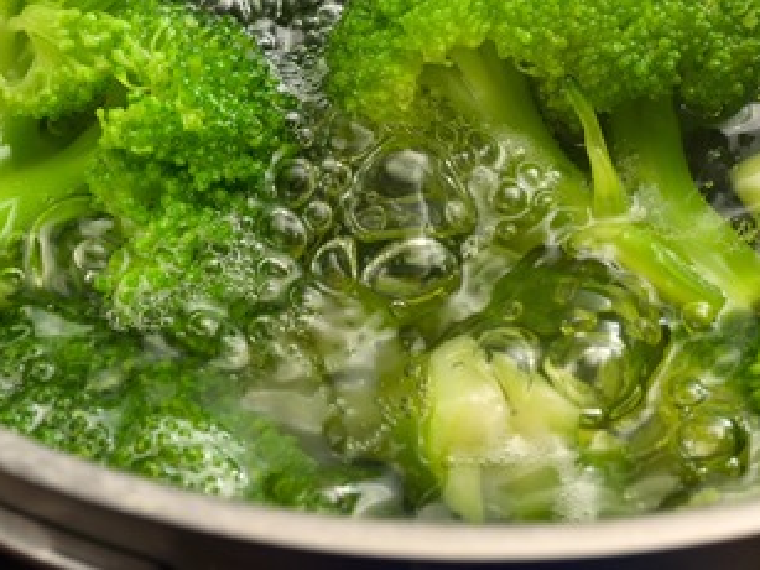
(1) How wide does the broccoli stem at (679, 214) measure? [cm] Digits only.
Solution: 1.3
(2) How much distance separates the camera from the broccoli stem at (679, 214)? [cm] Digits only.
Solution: 36.9
